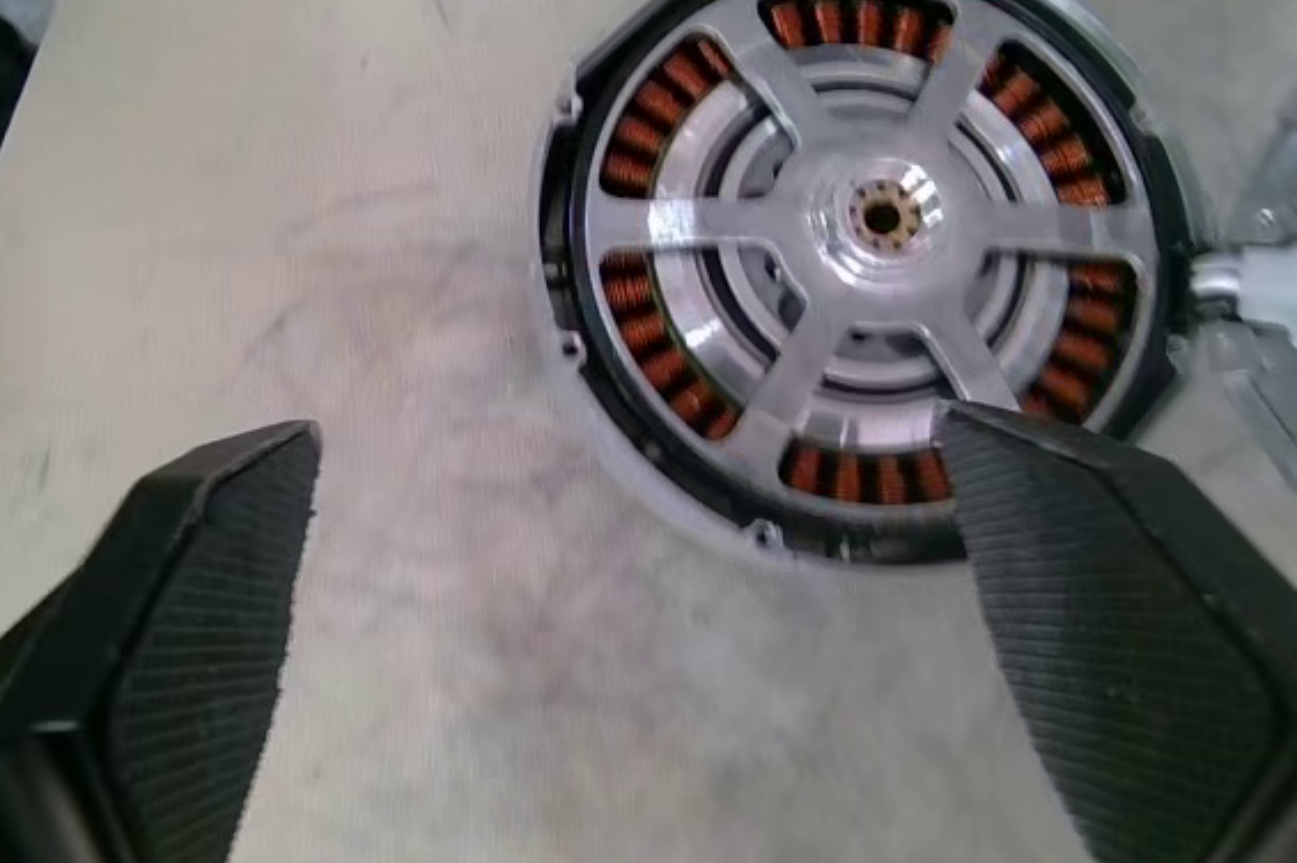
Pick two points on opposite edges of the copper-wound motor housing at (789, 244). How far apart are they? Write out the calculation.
True size ≈ 8.9 cm
Edge pixels: (540, 244), (1187, 244)
Size in pixels = 1187 - 540 = 647 px
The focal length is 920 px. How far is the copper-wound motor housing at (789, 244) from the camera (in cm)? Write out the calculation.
Distance = focal length × true size / size in pixels = 920 × 8.9 / 647 = 12.7 cm
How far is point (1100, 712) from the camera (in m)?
0.071
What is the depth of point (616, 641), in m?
0.146
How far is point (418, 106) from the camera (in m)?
0.163
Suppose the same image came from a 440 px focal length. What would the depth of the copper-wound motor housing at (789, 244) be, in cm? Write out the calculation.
Distance = focal length × true size / size in pixels = 440 × 8.9 / 647 = 6.1 cm
